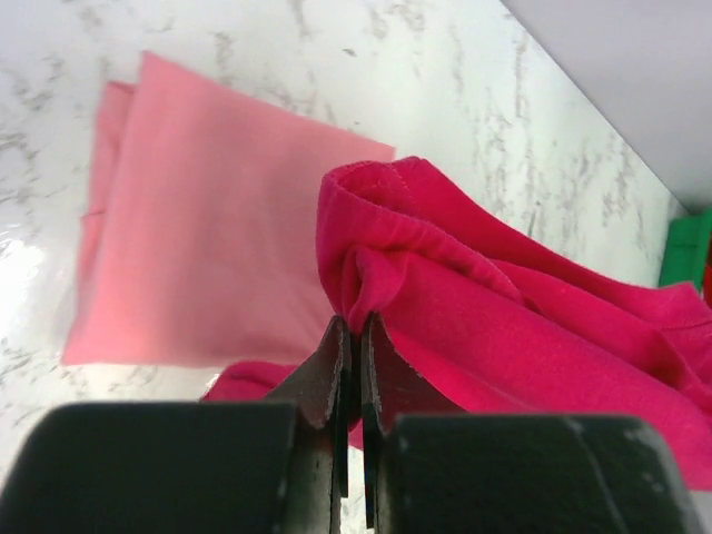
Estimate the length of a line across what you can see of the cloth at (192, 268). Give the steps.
Physical span ≈ 20.8 cm
Edge pixels: (157, 363), (257, 100)
Apparent span = √((257 − 157)² + (363 − 100)²) = 281 px
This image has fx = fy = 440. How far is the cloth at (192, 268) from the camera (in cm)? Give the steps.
Depth = focal length × physical span / apparent span = 440 × 20.8 / 281 = 32.6 cm
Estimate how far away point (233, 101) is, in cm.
31.5
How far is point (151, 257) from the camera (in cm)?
29.7
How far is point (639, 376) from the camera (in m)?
0.178
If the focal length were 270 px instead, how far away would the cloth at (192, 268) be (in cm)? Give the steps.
Depth = focal length × physical span / apparent span = 270 × 20.8 / 281 = 20.0 cm
